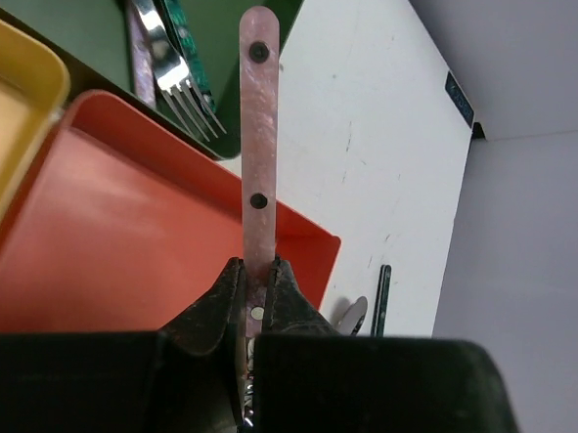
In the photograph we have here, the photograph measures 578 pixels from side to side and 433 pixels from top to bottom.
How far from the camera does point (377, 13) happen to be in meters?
0.444

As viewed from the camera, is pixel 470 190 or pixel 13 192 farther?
pixel 470 190

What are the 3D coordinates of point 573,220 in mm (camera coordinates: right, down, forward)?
(399, 6, 546)

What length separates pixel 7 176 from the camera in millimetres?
190

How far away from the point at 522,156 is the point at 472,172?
7.7 cm

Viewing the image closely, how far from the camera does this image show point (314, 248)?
1.004ft

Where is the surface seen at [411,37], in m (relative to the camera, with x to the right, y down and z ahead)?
(0.157, -0.229, 0.499)

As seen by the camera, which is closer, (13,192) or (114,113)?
(13,192)

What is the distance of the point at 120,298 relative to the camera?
242 millimetres

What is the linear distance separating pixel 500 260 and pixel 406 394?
639mm

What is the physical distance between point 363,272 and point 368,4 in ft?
0.980

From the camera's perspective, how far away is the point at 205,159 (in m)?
0.220

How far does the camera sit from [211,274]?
29.0 cm

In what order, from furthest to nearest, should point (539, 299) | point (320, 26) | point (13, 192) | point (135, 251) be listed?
point (539, 299) → point (320, 26) → point (135, 251) → point (13, 192)

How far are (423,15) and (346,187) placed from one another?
0.979 ft

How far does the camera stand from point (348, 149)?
409mm

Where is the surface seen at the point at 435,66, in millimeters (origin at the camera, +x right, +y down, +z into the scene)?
(206, -210, 547)

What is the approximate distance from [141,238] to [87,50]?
0.119 m

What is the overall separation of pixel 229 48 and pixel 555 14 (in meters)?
0.409

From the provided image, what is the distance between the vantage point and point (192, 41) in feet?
0.875

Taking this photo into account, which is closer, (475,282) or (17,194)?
(17,194)

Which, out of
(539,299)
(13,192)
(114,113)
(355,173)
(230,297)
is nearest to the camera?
(230,297)

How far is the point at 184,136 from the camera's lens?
0.219m
